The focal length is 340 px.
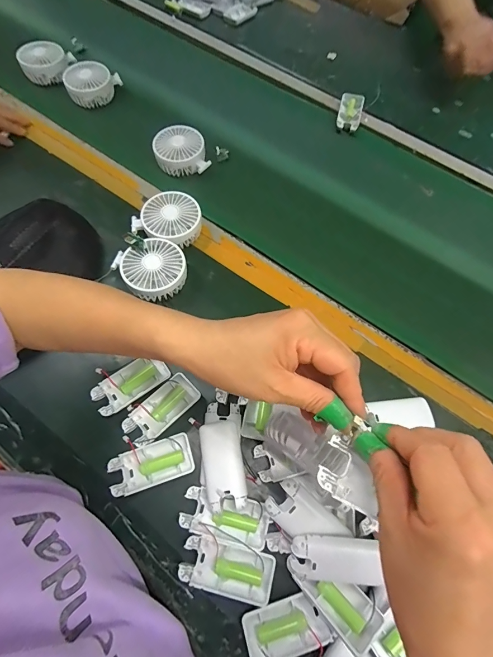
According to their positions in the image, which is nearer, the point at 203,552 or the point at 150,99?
the point at 203,552

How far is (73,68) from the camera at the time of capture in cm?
63.7

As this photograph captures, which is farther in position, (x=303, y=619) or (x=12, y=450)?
(x=12, y=450)

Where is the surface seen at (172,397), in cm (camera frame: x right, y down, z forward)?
(-9.2, 8.6, 41.9)

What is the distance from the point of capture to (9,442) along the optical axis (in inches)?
15.81

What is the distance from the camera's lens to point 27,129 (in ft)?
1.971

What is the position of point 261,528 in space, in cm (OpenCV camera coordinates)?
(1.7, 22.0, 37.0)

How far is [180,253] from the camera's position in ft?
1.560

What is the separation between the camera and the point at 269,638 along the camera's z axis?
326 mm

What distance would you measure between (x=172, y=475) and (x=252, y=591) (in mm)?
140

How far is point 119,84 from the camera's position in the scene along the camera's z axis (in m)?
0.658

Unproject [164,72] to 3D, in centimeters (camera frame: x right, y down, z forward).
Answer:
(-16.4, -50.9, 66.7)

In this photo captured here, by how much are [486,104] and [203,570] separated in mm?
972

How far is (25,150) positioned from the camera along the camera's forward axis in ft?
1.925

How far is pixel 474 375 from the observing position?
46.6cm

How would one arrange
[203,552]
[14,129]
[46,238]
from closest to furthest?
[203,552] → [46,238] → [14,129]

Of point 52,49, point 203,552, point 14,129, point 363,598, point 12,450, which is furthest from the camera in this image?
point 52,49

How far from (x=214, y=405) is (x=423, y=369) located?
0.940 feet

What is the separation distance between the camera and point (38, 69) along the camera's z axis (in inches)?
25.24

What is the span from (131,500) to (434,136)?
83.2 cm

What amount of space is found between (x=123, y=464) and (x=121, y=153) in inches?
24.26

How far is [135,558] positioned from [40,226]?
0.428m

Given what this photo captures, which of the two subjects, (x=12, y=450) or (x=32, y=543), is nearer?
(x=32, y=543)
